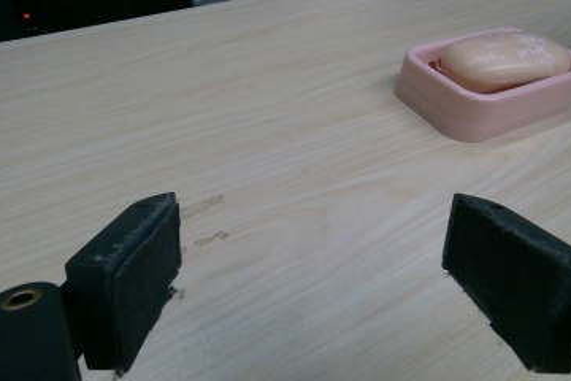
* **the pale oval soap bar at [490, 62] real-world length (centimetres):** 8.9
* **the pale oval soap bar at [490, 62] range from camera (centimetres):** 23.6
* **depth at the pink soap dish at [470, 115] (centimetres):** 23.2
